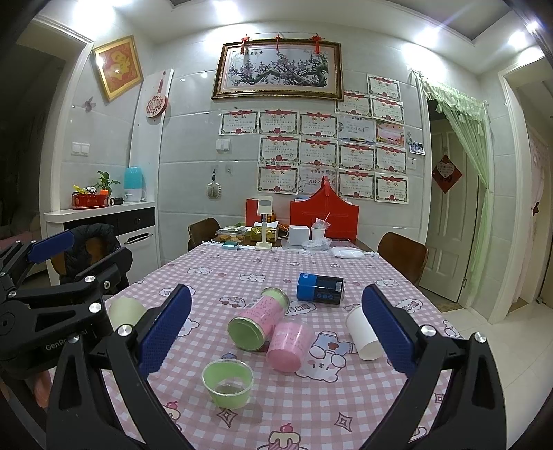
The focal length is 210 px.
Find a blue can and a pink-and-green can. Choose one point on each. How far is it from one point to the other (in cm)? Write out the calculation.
Blue can: at (320, 284), depth ~ 47.6 cm
Pink-and-green can: at (258, 320), depth ~ 31.2 cm
Gap across the image ~ 13.1 cm
Depth gap = 47.6 - 31.2 = 16.4 cm
Distance = sqrt(gap across the image**2 + depth gap**2) = sqrt(13.1**2 + 16.4**2) = 21.0 cm
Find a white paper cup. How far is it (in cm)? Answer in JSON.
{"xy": [363, 332], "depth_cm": 29.7}
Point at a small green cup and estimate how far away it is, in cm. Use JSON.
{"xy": [228, 383], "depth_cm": 23.5}
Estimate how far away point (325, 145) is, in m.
1.358
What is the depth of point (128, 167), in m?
1.473
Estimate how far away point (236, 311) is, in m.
0.439
